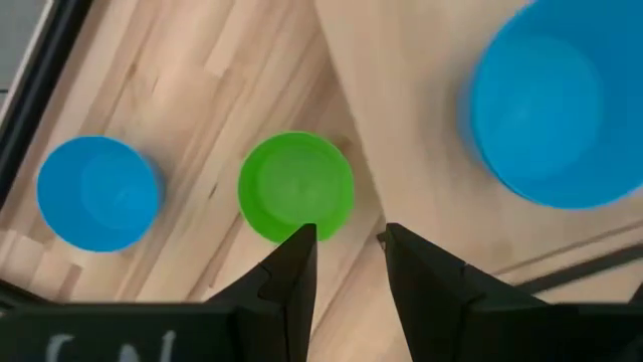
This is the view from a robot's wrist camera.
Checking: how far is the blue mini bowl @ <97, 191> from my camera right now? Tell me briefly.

Seen from the camera, the blue mini bowl @ <97, 191> lies at a depth of 337 mm.

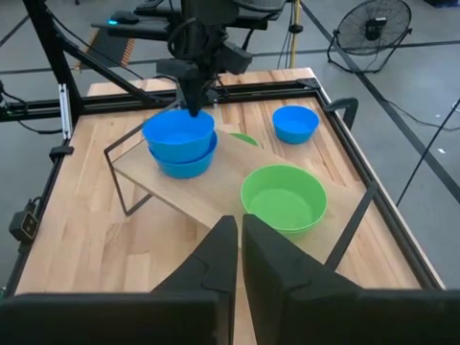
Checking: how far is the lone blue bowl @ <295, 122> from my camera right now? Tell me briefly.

Seen from the camera, the lone blue bowl @ <295, 122> lies at a depth of 833 mm.

